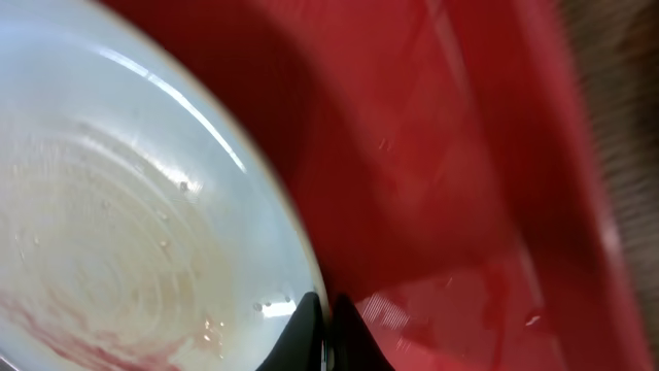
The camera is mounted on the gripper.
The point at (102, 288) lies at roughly 127 millimeters from the camera.
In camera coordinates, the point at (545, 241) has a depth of 84 millimeters.
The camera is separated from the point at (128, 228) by 115 millimeters.
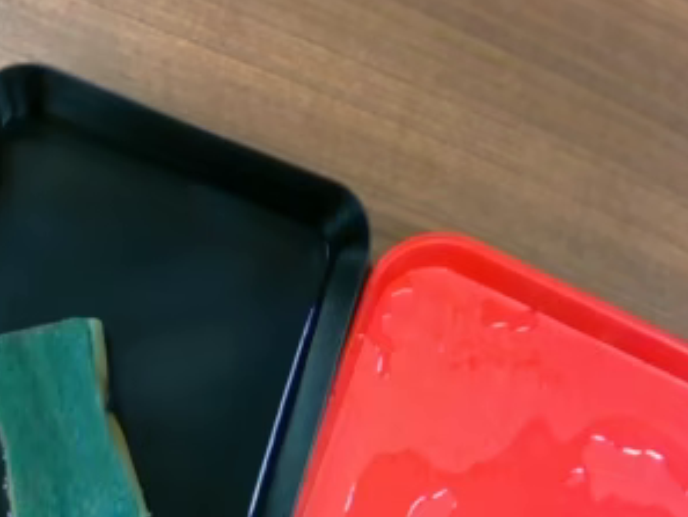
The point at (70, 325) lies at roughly 299 millimeters from the camera.
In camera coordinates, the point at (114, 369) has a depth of 332 millimeters.
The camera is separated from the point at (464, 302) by 404 millimeters.
